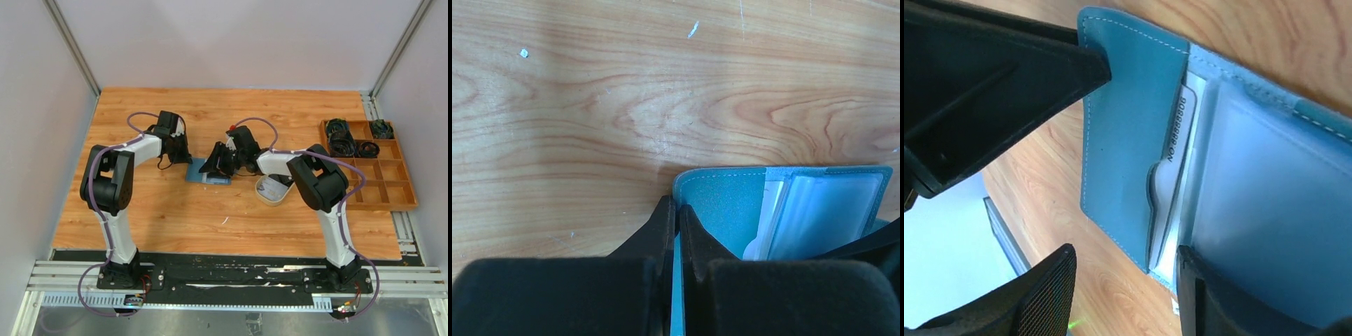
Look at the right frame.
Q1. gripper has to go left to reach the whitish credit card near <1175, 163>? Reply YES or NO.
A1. NO

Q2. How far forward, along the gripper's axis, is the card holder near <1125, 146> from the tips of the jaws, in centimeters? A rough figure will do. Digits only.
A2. 4

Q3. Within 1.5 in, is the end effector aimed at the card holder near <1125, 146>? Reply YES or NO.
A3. YES

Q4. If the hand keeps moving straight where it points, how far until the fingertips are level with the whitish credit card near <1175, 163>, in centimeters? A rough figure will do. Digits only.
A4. 2

